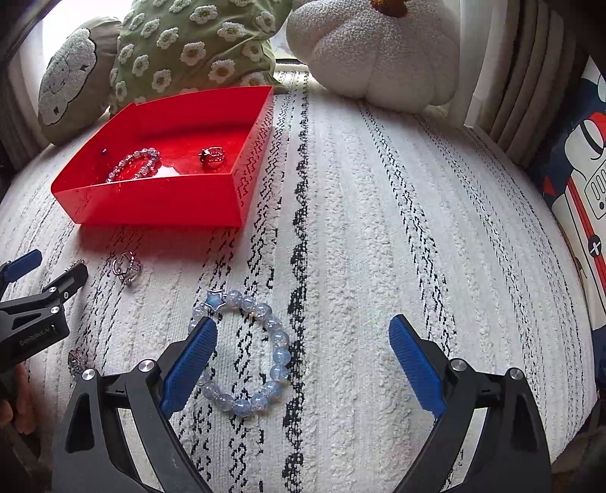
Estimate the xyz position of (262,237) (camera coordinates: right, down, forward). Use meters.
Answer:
(-0.028, -0.011, 0.167)

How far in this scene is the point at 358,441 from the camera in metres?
0.095

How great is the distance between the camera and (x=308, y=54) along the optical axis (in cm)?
29.0

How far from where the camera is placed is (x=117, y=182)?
0.390 ft

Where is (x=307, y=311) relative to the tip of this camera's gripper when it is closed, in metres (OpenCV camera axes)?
(0.003, -0.001, 0.009)

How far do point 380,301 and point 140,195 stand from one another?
0.179 m

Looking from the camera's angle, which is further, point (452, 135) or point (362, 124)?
point (452, 135)

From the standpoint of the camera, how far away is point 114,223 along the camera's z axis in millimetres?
158

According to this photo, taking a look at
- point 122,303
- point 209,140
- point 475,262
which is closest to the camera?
point 122,303

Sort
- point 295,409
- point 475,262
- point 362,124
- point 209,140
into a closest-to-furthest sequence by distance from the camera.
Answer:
1. point 295,409
2. point 475,262
3. point 209,140
4. point 362,124

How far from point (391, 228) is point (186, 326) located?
16.6cm

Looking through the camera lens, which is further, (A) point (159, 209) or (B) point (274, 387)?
(A) point (159, 209)

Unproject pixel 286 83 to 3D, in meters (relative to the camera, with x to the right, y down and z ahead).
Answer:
(-0.030, -0.336, 0.377)

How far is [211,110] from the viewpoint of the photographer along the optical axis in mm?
236

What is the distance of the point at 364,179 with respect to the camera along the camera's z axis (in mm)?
209

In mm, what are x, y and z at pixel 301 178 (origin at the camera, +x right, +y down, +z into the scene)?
(0, -68, 205)

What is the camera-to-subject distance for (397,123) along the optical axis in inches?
11.72

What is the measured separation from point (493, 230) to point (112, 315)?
1.176 feet

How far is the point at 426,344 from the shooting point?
8.2cm

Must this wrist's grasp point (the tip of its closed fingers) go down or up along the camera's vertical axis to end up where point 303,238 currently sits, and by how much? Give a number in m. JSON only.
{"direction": "up", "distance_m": 0.047}

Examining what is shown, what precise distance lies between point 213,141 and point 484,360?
33.6 centimetres

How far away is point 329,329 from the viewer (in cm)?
13.2

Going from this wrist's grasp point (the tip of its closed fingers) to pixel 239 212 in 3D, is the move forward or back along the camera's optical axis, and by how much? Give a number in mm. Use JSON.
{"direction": "forward", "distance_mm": 22}

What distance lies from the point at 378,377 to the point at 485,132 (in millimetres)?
590

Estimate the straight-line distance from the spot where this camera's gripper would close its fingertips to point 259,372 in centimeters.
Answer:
4.1

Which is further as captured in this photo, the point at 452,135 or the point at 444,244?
the point at 452,135

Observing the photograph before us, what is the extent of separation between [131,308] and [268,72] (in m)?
0.423
